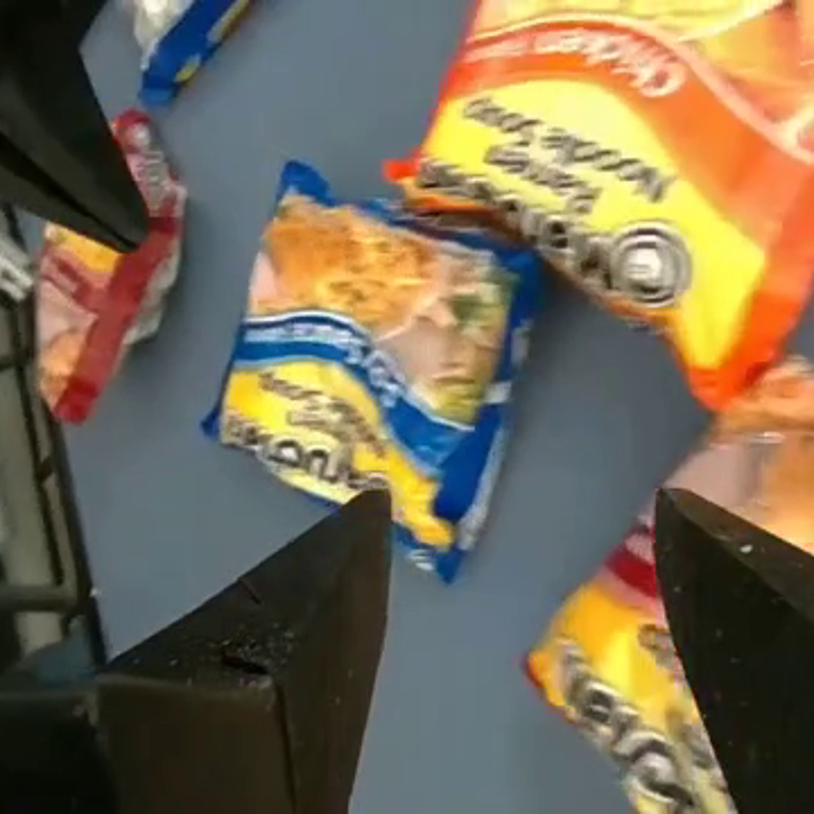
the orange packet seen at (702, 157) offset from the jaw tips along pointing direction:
87 mm.
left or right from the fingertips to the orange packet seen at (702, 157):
Right.
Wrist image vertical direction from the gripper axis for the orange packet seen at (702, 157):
Up.
